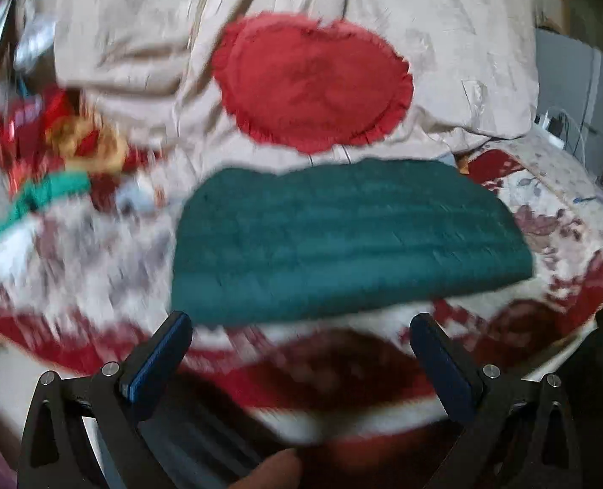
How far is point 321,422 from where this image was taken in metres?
0.223

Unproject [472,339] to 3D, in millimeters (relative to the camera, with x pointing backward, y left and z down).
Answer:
(-247, -202, 113)

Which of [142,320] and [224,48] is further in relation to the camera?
[224,48]

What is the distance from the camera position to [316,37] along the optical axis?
1.347 ft

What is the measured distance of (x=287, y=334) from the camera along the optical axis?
26.7 centimetres

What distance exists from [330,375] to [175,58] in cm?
73.3

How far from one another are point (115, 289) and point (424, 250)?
40.8 cm

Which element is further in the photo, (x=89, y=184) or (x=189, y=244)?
(x=89, y=184)

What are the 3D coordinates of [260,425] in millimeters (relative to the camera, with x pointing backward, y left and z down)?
(-224, 43, 190)

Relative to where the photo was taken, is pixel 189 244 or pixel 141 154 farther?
pixel 141 154

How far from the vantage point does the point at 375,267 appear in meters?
0.231

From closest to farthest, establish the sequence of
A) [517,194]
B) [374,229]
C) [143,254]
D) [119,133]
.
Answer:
[374,229]
[143,254]
[517,194]
[119,133]

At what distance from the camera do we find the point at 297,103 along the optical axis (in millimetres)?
485

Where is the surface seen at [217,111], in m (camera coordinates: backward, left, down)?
(-0.543, 0.200, -0.318)

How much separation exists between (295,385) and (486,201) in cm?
34.5

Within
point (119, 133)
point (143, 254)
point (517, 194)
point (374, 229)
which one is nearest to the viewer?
point (374, 229)

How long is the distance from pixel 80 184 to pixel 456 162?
97.1 cm

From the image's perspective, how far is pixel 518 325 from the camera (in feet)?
0.814

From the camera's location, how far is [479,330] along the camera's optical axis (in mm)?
252

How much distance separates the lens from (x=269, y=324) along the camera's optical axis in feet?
0.841

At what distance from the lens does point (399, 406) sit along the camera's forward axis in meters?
0.221

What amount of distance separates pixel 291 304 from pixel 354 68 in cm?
49.9

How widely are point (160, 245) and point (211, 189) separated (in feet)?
0.404
